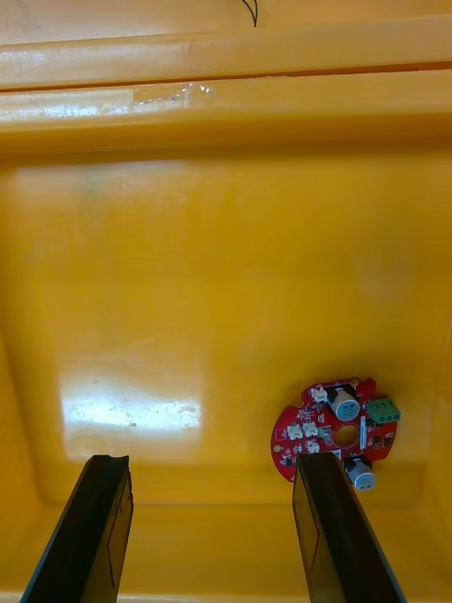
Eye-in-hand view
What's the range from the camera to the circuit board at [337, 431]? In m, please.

0.252 m

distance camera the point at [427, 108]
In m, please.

0.141 m

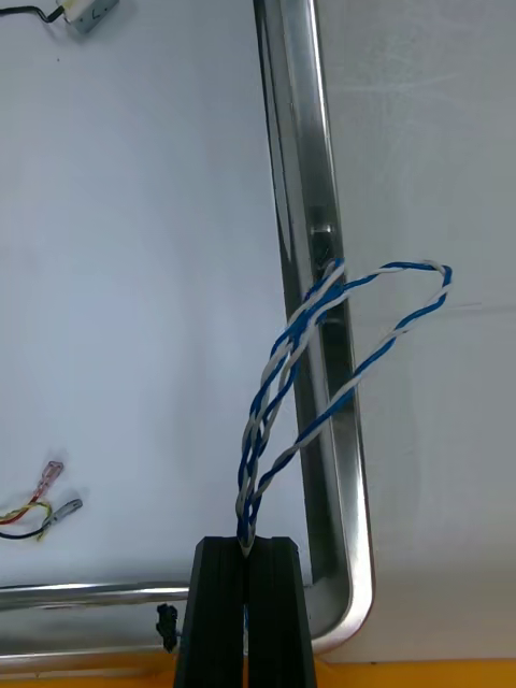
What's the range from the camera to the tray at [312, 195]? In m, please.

0.151 m

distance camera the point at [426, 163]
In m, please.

0.172 m

